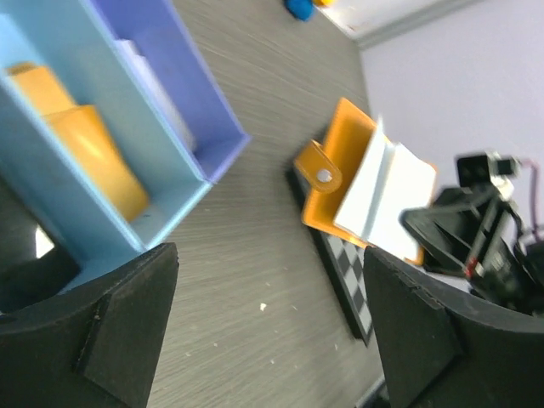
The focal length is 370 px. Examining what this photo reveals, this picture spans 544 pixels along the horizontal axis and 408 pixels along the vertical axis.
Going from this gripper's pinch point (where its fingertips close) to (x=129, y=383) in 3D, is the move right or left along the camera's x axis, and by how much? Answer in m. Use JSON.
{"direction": "left", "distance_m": 0.038}

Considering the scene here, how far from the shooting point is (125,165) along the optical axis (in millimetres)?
282

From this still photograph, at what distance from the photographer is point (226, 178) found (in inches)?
16.07

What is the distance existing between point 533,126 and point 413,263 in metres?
0.566

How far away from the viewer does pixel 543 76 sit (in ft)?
2.316

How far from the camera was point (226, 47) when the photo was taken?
1.484 feet

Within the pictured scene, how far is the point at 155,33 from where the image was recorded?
0.297 metres

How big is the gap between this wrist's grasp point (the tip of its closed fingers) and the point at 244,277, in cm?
26.3

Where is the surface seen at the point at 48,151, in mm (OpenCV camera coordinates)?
(-119, -28, 194)

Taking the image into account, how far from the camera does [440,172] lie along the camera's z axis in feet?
2.649

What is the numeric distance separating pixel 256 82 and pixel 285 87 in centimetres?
7.6

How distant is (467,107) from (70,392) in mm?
880

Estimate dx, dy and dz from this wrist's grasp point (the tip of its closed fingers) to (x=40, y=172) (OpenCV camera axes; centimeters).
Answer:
(-13.0, -3.7, 5.9)

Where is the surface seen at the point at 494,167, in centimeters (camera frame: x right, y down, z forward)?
(24.8, -4.1, 40.4)

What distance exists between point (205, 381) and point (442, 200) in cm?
30.1

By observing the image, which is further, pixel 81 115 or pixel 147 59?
pixel 147 59

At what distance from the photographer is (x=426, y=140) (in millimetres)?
825

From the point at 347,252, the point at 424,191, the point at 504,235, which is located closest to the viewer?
the point at 424,191

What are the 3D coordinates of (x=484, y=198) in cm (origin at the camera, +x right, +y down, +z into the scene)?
(21.5, -0.6, 36.5)

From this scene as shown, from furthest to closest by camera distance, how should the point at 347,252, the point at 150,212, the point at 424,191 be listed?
the point at 347,252 > the point at 424,191 > the point at 150,212

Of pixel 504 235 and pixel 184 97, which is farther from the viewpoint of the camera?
pixel 504 235

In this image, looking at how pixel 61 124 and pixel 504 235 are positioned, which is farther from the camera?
pixel 504 235

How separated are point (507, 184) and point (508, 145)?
409 mm

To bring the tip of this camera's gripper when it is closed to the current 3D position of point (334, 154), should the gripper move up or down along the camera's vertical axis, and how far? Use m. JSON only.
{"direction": "up", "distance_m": 0.057}

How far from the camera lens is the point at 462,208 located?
0.355 metres

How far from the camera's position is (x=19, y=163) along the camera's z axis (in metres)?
0.212

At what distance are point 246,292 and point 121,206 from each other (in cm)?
18.0
